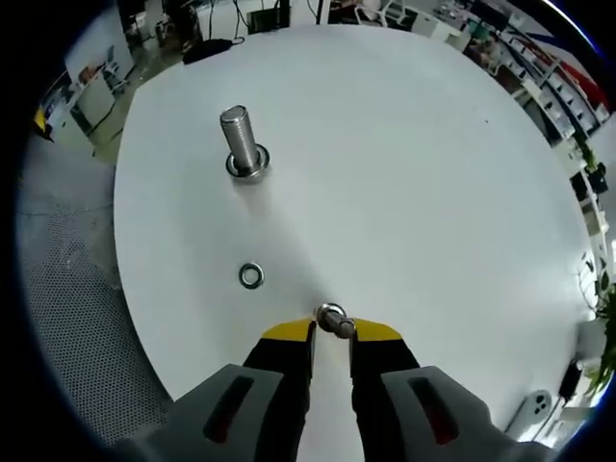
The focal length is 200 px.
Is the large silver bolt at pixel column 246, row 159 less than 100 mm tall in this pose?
yes
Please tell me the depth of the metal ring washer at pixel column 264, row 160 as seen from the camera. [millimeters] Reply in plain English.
The depth of the metal ring washer at pixel column 264, row 160 is 151 mm.
